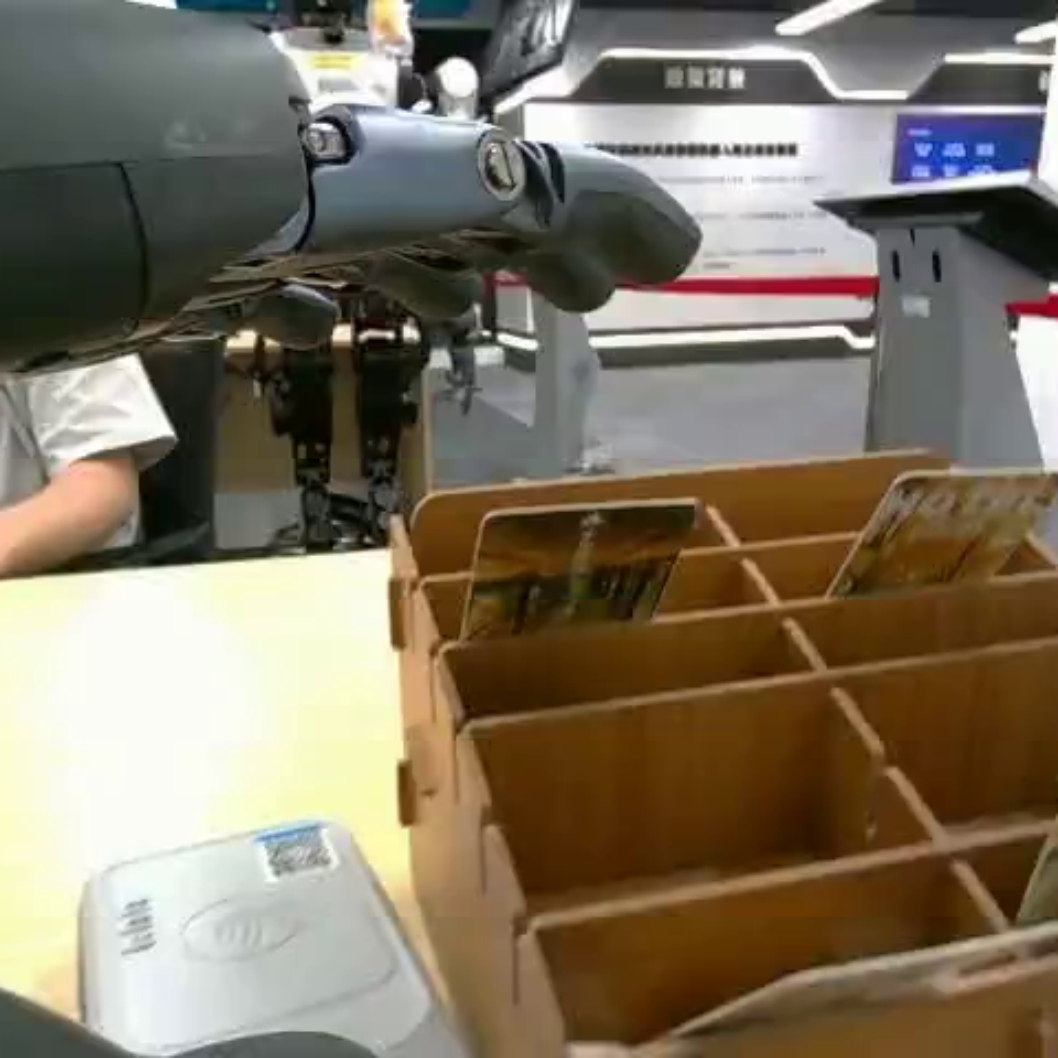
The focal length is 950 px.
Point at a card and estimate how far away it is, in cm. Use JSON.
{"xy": [571, 567], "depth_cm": 23.1}
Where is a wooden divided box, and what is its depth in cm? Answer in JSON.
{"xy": [732, 787], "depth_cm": 24.1}
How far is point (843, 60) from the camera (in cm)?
463.7
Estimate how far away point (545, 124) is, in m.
4.521
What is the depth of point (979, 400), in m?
1.306
